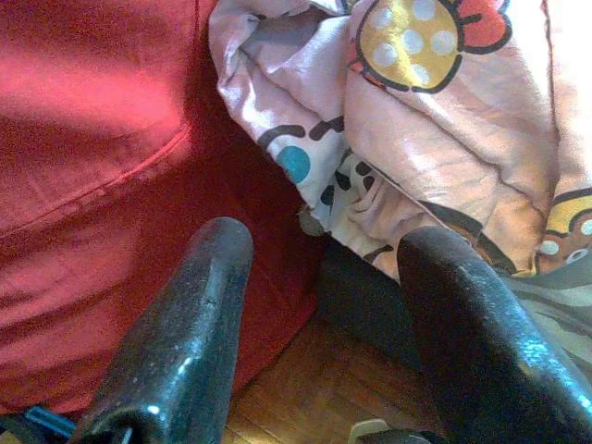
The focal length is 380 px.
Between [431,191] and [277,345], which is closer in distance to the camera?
[431,191]

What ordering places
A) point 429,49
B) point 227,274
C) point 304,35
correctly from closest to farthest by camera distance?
point 227,274
point 429,49
point 304,35

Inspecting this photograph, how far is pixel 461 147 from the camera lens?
8.89 inches

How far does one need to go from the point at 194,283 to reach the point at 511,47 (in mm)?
228

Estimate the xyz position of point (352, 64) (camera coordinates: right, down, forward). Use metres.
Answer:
(0.037, -0.101, 0.237)

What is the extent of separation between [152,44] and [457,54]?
0.18 m

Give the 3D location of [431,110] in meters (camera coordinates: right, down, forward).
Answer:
(0.082, -0.067, 0.223)

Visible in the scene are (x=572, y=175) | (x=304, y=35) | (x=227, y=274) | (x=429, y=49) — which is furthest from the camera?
(x=304, y=35)

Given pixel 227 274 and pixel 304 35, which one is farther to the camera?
pixel 304 35

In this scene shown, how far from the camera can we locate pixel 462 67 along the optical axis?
0.22m

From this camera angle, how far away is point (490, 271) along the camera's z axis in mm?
74

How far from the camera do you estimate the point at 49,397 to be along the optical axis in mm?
310

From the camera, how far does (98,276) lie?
0.896ft

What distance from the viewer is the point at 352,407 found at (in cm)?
55.3

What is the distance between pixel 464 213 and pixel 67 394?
1.153ft

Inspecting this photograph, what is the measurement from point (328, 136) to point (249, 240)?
179 mm

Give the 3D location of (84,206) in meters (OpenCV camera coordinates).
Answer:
(-0.130, -0.009, 0.229)

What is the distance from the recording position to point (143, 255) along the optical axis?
0.984 ft

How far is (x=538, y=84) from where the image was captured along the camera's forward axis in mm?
205

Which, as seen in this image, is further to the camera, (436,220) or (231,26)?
(231,26)

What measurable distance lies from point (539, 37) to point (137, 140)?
24.6 centimetres

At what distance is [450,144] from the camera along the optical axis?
0.23 m

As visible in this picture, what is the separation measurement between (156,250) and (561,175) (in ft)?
0.94
